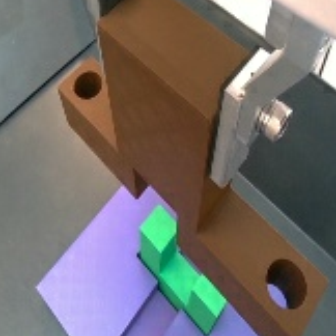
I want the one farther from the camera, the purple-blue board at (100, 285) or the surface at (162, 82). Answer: the purple-blue board at (100, 285)
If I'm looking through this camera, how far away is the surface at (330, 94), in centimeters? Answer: 37.8 centimeters
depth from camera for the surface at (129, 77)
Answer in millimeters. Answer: 137 millimeters
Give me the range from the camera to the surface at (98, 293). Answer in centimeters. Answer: 35.4 centimeters
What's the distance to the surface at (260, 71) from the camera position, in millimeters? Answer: 102 millimeters
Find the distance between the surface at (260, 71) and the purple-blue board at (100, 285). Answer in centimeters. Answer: 30.1 centimeters
